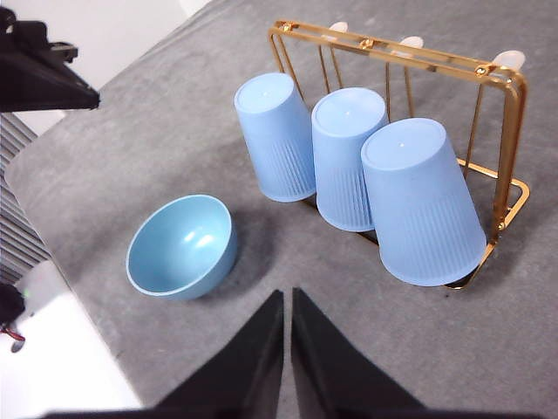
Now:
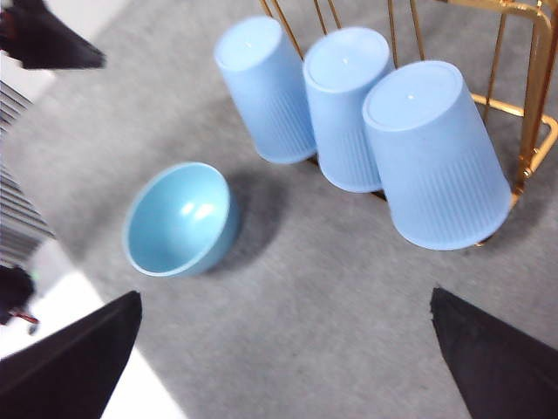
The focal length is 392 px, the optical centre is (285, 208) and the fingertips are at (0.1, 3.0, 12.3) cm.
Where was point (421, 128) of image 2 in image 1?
[410, 169]
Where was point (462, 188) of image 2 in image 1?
[443, 228]
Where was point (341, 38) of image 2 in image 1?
[345, 94]
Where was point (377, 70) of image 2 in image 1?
[373, 123]
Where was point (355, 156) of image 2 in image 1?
[351, 197]
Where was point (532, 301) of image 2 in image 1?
[504, 342]
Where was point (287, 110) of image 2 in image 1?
[292, 154]
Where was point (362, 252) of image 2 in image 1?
[350, 289]
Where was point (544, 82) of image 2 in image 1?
[512, 142]
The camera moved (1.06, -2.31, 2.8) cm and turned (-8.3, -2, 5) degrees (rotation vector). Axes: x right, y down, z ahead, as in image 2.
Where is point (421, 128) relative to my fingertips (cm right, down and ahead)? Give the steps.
Match in image 1: (410, 169)
Lens distortion: small
With the camera's turn undone = (410, 169) rotated by (8.3, 2, -5) degrees = (422, 98)
Disparity in y = 98 - 128 = -30 px
Pixels from centre = 98 - 208 = -110 px
Depth = (focal length · move down - pixels from centre · move ahead) / disparity = (392 · (-2.31) - (-110) · 2.8) / (-30) = (-905.52 - (-308)) / (-30) = -597.52 / (-30) = 19.9 cm
Right of the camera = (x - centre x) · depth / focal length = (421 - 285) · 19.9 / 392 = 6.9 cm
Down from the camera = (y - centre y) · depth / focal length = (128 - 208) · 19.9 / 392 = -4.1 cm
Offset = (right, down, depth) - fingertips = (6.9, -4.1, 19.9) - (0.1, 3.0, 12.3) = (6.8, -7.1, 7.6) cm
Between the fingers? no
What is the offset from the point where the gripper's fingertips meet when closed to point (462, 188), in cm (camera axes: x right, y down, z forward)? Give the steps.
Match in image 1: (443, 228)
Lens distortion: small
With the camera's turn undone = (443, 228) rotated by (8.3, 2, -5) degrees = (459, 156)
Disparity in y = 156 - 188 = -32 px
Pixels from centre = 156 - 208 = -52 px
Depth = (focal length · move down - pixels from centre · move ahead) / disparity = (392 · (-2.31) - (-52) · 2.8) / (-32) = (-905.52 - (-145.6)) / (-32) = -759.92 / (-32) = 23.7 cm
Right of the camera = (x - centre x) · depth / focal length = (462 - 285) · 23.7 / 392 = 10.7 cm
Down from the camera = (y - centre y) · depth / focal length = (188 - 208) · 23.7 / 392 = -1.2 cm
Offset = (right, down, depth) - fingertips = (10.7, -1.2, 23.7) - (0.1, 3.0, 12.3) = (10.6, -4.2, 11.4) cm
Between the fingers? no
